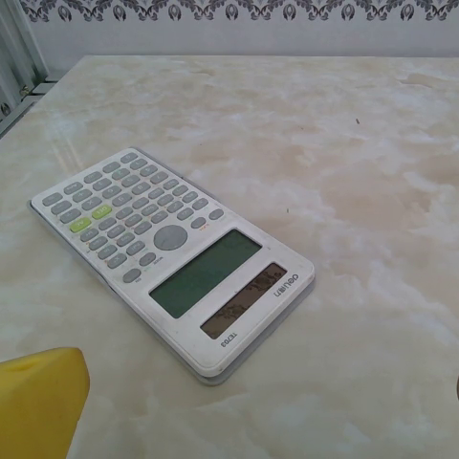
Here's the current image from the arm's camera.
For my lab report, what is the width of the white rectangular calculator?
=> 7.8 centimetres
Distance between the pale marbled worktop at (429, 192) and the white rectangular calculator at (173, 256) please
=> 17.1 centimetres
